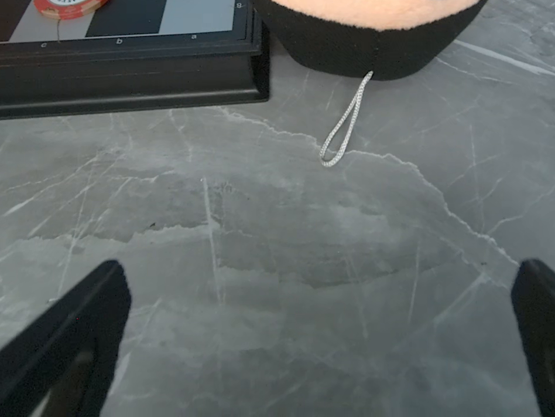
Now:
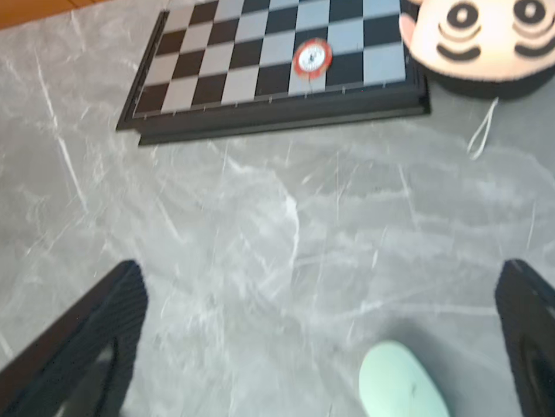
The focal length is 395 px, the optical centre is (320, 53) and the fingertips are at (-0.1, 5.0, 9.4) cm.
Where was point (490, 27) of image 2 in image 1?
out of view
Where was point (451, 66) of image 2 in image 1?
out of view
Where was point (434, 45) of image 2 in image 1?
out of view
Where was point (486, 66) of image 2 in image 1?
out of view
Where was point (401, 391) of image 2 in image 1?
out of view
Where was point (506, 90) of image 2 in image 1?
[386, 53]
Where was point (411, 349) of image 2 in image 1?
out of view
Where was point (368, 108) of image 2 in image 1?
[165, 85]
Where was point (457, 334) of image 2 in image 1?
out of view
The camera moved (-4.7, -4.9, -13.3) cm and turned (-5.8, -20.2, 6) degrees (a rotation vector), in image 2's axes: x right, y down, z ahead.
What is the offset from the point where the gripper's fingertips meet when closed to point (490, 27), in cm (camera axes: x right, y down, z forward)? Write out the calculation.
Match in image 1: out of view, so can't triangulate
Depth ~ 27.3 cm
Right of the camera = (x - centre x) * depth / focal length = (490 - 320) * 27.3 / 395 = 11.7 cm
Down from the camera = (y - centre y) * depth / focal length = (27 - 53) * 27.3 / 395 = -1.8 cm
Offset = (right, down, depth) - fingertips = (11.7, -1.8, 27.3) - (-0.1, 5.0, 9.4) = (11.8, -6.8, 17.9) cm
Between the fingers? no
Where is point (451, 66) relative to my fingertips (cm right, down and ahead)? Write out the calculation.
Match in image 1: out of view, so can't triangulate
Depth ~ 28.8 cm
Right of the camera = (x - centre x) * depth / focal length = (451 - 320) * 28.8 / 395 = 9.6 cm
Down from the camera = (y - centre y) * depth / focal length = (66 - 53) * 28.8 / 395 = 0.9 cm
Offset = (right, down, depth) - fingertips = (9.6, 0.9, 28.8) - (-0.1, 5.0, 9.4) = (9.7, -4.1, 19.4) cm
Between the fingers? no
